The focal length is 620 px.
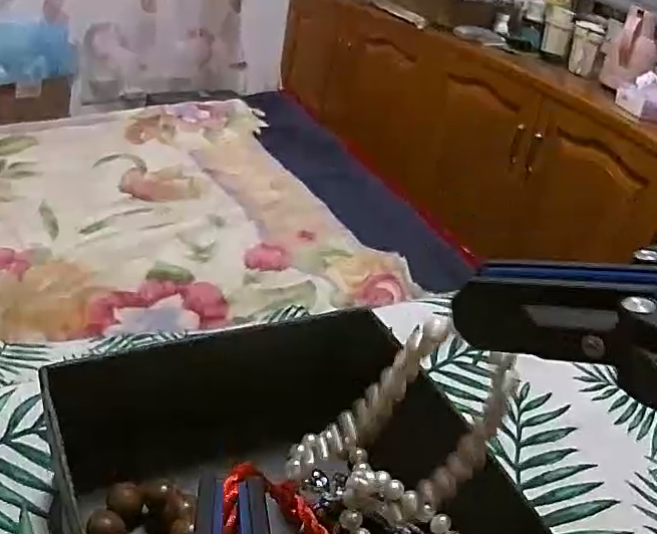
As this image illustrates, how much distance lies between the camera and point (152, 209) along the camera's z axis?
3.167 ft

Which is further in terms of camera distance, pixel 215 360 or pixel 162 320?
pixel 162 320

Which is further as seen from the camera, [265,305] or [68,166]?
[68,166]

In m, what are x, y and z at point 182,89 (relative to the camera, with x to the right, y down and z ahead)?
(-0.491, -0.627, 2.055)

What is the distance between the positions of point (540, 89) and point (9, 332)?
4.164 feet

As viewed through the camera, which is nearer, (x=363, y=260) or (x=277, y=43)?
(x=363, y=260)

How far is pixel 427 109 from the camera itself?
1.709 m

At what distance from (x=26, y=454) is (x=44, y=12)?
6.197 ft

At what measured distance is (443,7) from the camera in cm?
160.9

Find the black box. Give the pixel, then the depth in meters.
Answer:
(172, 391), 0.207 meters

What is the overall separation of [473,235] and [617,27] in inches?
29.30

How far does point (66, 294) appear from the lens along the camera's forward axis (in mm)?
727

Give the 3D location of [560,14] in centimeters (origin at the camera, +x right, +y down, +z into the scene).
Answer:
(70.1, -75.2, 163.4)

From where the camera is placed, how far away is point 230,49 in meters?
2.082

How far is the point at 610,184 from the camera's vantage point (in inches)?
50.47

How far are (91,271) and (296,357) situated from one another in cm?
63.3

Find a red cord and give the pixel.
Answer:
[229, 498]

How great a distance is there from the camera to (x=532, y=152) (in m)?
1.447

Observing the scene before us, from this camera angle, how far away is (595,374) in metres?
0.339
